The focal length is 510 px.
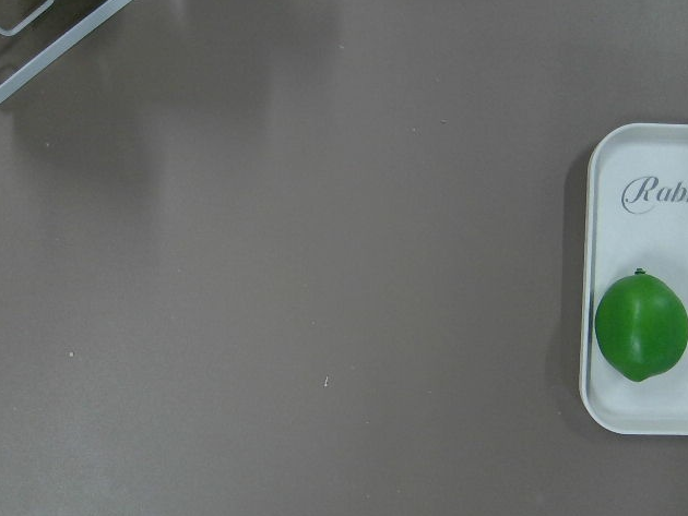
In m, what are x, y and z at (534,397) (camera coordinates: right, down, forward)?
(0.140, 0.103, 0.373)

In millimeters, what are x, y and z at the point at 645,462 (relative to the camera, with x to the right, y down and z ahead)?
(224, 152, 374)

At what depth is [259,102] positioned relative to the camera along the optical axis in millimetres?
367

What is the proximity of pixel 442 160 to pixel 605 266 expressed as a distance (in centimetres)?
14.1

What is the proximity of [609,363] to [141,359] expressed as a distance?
0.333 m

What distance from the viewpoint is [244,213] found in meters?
0.369

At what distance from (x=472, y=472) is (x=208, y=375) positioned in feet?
0.681

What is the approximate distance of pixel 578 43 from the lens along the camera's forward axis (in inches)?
14.40

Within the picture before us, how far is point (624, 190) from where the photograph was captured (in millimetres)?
367

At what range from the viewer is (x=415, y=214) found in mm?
369

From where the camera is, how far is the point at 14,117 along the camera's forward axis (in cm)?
36.7

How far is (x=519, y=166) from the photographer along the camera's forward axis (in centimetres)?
36.8

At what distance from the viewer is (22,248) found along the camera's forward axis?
0.370 meters

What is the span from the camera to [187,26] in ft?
1.198

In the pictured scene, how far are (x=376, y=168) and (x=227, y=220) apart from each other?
11.4 centimetres

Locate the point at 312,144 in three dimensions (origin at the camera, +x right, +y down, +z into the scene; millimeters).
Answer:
(-22, -82, 368)

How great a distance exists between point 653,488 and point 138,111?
1.540 ft

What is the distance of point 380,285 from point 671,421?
0.776ft
